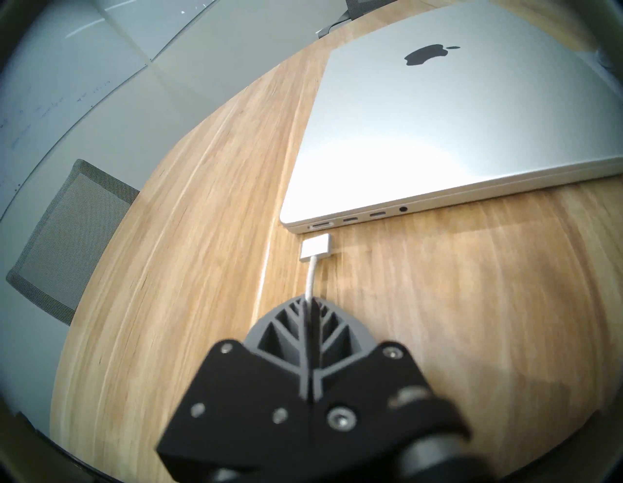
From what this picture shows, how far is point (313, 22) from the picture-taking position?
1662 millimetres

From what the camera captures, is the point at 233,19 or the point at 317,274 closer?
the point at 317,274

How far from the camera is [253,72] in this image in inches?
79.26

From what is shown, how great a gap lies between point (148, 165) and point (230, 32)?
1319 millimetres

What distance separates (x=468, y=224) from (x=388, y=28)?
0.981 feet

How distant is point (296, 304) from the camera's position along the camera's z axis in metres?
0.10

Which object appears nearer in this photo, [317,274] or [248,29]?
[317,274]

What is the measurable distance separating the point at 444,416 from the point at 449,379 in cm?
3.3

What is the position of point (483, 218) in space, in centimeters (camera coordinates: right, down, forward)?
(7.9, -0.8, 9.9)

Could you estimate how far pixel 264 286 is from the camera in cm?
14.8

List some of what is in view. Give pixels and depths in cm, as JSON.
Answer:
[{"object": "MacBook", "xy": [471, 118], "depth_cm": 11.2}]

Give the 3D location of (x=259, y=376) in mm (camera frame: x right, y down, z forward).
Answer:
(-14, 40, 64)

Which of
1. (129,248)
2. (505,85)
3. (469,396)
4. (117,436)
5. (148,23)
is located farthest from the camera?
(148,23)

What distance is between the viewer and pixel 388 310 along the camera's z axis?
0.330 ft

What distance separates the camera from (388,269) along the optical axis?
0.11 metres

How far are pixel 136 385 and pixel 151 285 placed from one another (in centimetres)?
10.3

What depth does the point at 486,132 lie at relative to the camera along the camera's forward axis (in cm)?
10.3

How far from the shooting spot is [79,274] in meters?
0.57
